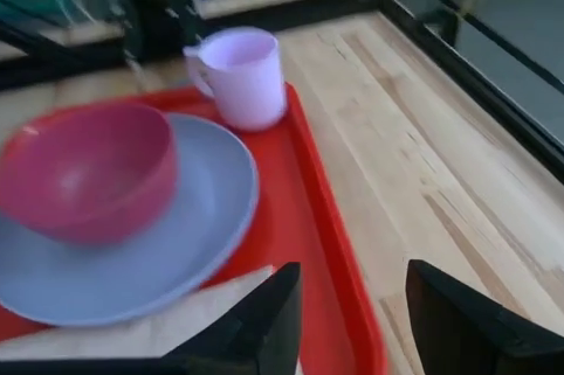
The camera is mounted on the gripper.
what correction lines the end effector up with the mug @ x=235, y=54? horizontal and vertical The move is 10.8 centimetres to the left and 7.3 centimetres up.
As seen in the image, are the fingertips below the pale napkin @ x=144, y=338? No.
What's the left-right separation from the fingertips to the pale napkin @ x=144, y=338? Estimate: 14.8 centimetres to the left.
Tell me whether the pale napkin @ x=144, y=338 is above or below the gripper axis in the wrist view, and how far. Looks like 14.3 centimetres down.
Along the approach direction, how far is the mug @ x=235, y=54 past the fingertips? It's 39.0 centimetres.
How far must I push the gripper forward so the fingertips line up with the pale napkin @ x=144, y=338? 14.8 centimetres.
